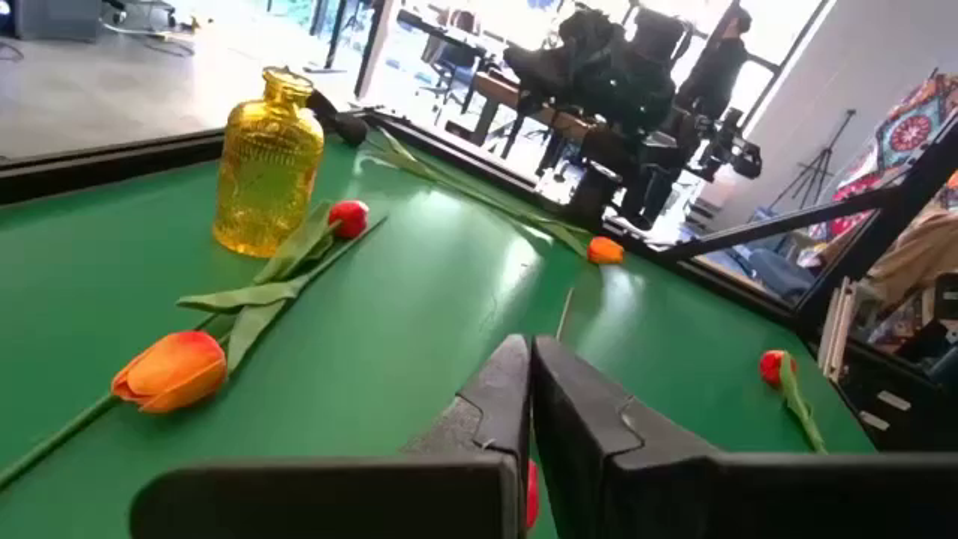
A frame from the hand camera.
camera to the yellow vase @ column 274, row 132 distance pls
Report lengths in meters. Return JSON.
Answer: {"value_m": 0.325}
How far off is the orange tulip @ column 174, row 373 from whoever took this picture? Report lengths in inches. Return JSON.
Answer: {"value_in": 8.6}
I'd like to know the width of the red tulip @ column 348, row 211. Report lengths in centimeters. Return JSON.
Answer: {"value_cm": 3.2}
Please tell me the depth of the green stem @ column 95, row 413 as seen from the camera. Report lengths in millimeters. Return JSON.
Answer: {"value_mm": 216}
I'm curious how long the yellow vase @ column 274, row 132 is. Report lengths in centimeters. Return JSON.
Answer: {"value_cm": 13.4}
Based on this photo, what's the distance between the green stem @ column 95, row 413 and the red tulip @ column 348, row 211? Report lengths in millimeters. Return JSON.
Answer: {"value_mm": 244}
